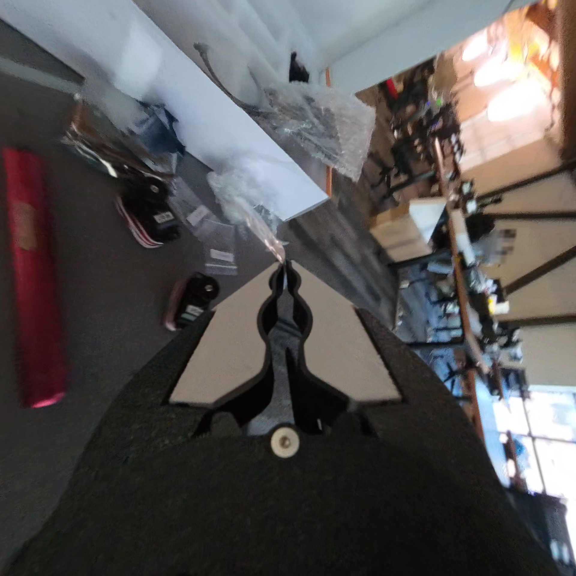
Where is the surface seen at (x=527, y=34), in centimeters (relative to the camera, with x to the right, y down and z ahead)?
(426.7, -451.2, 429.9)

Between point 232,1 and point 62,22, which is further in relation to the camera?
point 232,1

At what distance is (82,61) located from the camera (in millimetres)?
198

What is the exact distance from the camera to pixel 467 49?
4.589m

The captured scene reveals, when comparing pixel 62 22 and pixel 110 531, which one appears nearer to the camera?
pixel 110 531

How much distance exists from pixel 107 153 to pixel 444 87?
5664 mm

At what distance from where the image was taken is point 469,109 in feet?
16.395

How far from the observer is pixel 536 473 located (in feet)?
12.333

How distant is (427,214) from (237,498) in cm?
296.8

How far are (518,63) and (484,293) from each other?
5521 millimetres

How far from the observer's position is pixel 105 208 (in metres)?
0.200

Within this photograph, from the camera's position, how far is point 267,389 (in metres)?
0.074

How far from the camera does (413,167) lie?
3.140 metres

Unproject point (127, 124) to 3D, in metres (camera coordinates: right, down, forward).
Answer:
(-0.136, -0.139, 0.205)

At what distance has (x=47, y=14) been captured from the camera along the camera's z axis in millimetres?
173

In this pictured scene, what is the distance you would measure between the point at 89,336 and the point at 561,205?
277.44 inches

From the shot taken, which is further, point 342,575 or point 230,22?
point 230,22
